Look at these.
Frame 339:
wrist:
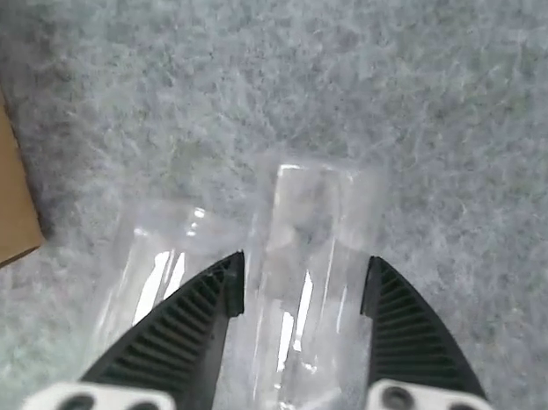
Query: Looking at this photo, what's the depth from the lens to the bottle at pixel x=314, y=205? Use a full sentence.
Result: The camera sees the bottle at pixel x=314, y=205 at a depth of 149 millimetres.
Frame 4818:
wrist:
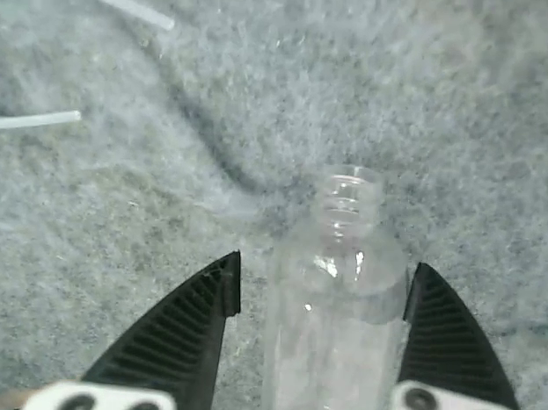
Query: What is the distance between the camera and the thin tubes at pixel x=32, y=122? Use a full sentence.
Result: The camera is separated from the thin tubes at pixel x=32, y=122 by 129 millimetres.
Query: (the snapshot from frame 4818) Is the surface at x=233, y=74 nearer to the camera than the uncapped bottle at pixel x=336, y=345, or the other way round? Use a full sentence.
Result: Comparing how far the uncapped bottle at pixel x=336, y=345 and the surface at x=233, y=74 are from the camera, the nearer is the surface at x=233, y=74.
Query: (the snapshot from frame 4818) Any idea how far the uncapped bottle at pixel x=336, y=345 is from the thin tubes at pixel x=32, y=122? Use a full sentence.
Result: Measured in 3D, the distance from the uncapped bottle at pixel x=336, y=345 to the thin tubes at pixel x=32, y=122 is 128 millimetres.
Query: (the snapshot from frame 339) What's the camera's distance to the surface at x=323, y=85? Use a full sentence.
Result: Along the camera's viewing axis, the surface at x=323, y=85 is 142 millimetres out.
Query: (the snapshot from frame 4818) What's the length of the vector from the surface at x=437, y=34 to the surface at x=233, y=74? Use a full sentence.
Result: The actual distance between the surface at x=437, y=34 and the surface at x=233, y=74 is close to 61 millimetres.
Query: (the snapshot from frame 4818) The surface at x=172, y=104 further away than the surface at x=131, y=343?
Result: yes
